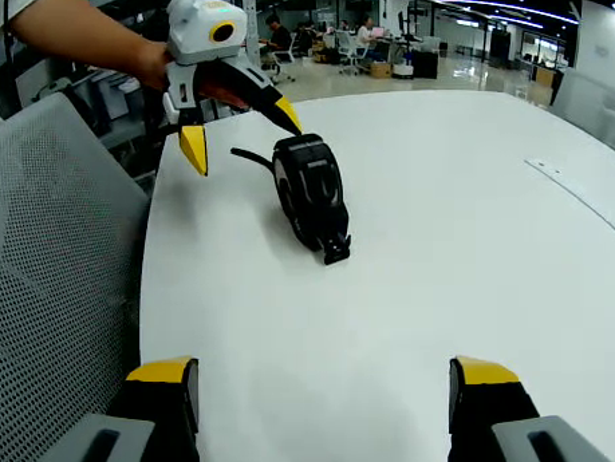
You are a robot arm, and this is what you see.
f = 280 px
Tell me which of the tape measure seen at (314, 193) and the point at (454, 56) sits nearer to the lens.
tape measure seen at (314, 193)

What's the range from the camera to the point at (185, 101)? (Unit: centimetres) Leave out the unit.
24.3

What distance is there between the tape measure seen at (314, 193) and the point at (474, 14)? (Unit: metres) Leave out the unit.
7.087

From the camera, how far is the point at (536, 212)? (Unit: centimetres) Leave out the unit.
27.4

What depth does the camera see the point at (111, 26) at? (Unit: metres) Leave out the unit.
0.212

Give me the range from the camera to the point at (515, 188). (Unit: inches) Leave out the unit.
12.5

